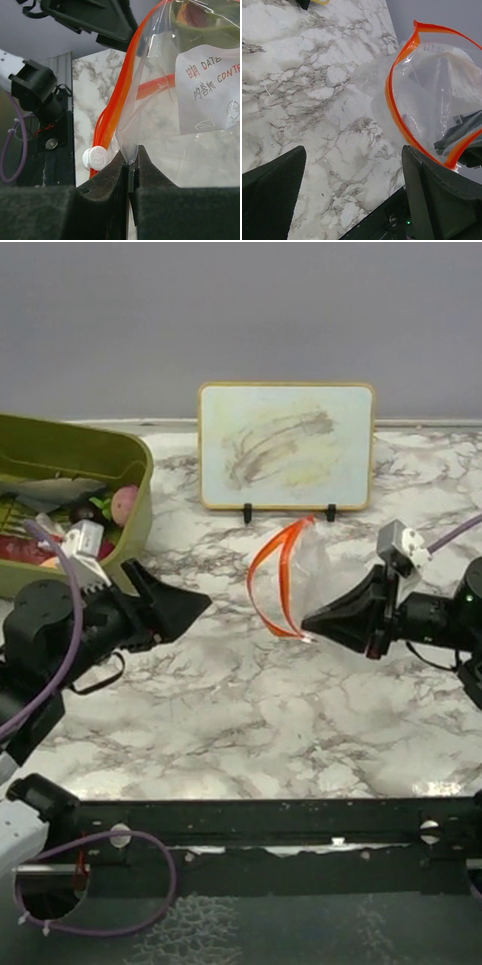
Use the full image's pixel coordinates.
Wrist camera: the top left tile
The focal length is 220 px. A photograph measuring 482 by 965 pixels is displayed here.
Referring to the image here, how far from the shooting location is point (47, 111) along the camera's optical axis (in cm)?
52.2

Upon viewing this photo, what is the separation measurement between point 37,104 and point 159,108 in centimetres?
37.9

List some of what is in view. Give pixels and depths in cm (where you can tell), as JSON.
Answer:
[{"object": "white slider", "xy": [96, 158], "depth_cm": 13.4}, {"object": "clear zip-top bag", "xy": [239, 100]}]

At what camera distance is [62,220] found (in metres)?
0.032

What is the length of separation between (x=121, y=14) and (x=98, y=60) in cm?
49.7

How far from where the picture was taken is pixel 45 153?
1.646 ft

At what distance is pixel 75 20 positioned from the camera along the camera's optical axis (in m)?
0.214

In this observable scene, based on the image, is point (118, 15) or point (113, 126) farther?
point (118, 15)

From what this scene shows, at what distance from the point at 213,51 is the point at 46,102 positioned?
1.399 feet

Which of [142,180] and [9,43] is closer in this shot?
[142,180]

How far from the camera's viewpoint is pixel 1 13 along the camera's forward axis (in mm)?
649

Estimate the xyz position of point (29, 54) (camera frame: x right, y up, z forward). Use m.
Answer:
(-0.296, 0.216, 0.750)

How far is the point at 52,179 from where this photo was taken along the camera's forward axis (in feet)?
1.485

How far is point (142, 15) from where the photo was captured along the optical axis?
2.249 feet

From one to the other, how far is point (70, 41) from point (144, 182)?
0.735 m

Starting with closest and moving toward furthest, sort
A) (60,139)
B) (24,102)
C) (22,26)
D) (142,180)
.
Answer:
(142,180), (24,102), (60,139), (22,26)

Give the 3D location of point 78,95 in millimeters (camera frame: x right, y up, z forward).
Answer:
(-110, 67, 606)

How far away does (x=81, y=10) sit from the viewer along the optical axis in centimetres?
21.4
